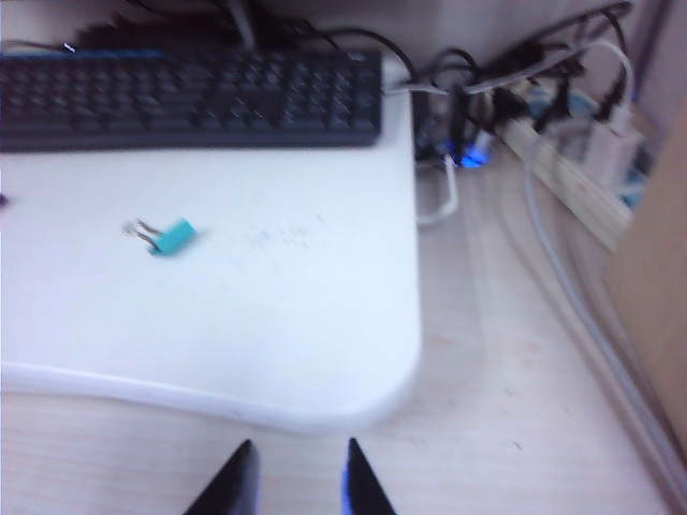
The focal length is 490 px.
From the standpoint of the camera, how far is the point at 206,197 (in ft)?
1.140

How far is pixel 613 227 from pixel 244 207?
271 mm

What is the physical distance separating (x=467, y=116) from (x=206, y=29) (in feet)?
0.984

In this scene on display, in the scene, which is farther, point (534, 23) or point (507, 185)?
point (534, 23)

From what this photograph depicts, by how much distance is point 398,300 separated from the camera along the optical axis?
269 mm

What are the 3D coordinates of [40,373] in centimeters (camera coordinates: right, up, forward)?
(-15.3, -5.9, 24.3)

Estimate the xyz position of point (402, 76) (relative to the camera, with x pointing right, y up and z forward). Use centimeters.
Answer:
(5.3, 18.2, 49.7)

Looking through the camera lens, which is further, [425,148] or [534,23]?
[534,23]

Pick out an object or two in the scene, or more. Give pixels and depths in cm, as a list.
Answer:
- keyboard (194, 97): 41.4 cm

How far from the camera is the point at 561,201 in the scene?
1.399 ft

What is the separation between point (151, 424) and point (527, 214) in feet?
1.070

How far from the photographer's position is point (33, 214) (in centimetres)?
33.9

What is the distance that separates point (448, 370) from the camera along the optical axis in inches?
11.90

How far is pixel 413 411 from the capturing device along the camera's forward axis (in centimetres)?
28.3

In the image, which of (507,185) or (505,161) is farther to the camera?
(505,161)

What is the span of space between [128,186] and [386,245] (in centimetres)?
20.0

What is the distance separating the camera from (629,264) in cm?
31.9

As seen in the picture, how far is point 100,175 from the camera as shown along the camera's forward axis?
1.227ft
